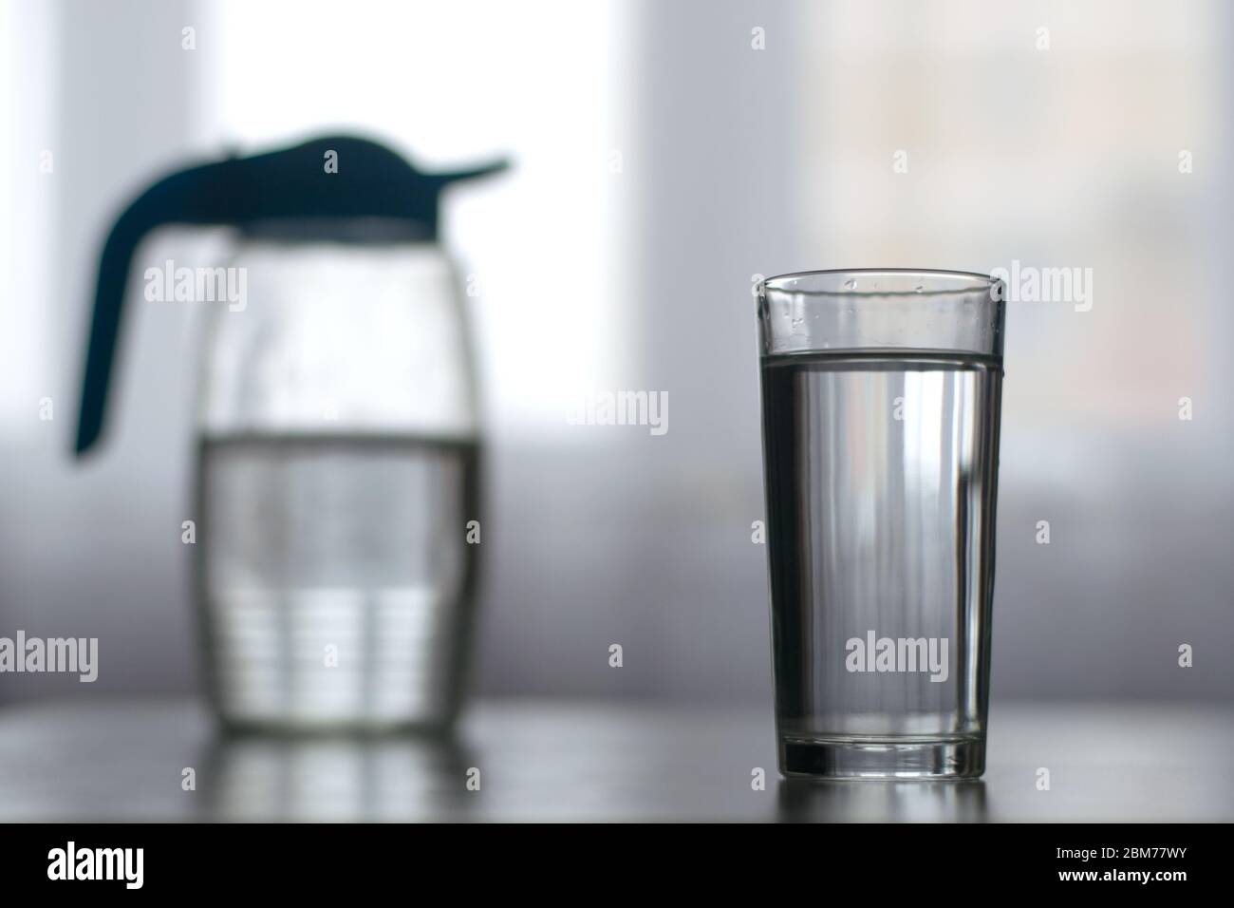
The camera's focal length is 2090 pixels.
Question: Can you tell if the black plastic lid is closer to the camera than pixel (x=950, y=286)? Yes or no?
Answer: No

Question: If I'm looking through this camera, how far away is the blurred pitcher? [cm]
Answer: 75.9 cm

Question: How far away does the glass base sit from the point where this was shot? [cm]
Answer: 57.8 cm

Question: how far the glass of water at (x=880, y=518) from the glass base at (x=881, y=757)
[cm]
Answer: 6.7 cm

Question: Find the distance between the black plastic lid at (x=268, y=210) and the blurred pitcher at (x=319, y=432). [cm]
Answer: 8.3 cm

Question: The glass of water at (x=880, y=518) and pixel (x=271, y=614): how much farther off is the second one? [cm]
Answer: 16.9 cm

